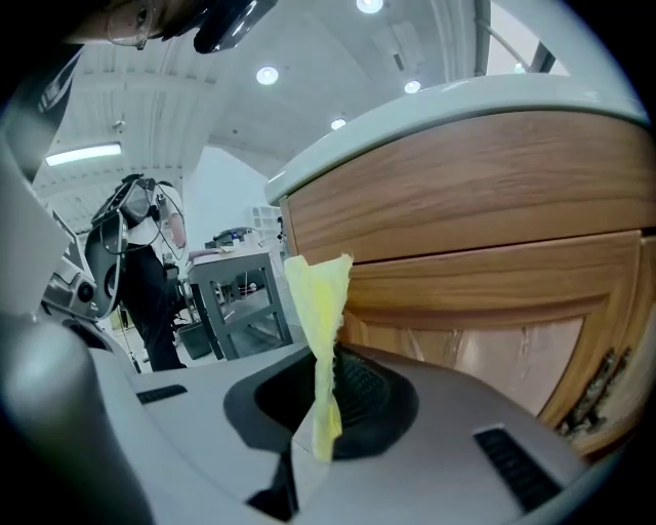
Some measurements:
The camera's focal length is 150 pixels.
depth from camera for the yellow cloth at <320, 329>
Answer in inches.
3.3 inches.
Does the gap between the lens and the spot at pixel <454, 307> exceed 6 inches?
No.
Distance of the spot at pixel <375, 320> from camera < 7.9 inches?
Yes.
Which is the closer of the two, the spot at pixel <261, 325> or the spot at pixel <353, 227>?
The spot at pixel <353, 227>.
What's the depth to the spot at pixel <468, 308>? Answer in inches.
2.8 inches.
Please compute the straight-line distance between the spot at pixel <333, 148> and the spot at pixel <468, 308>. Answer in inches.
5.3 inches.
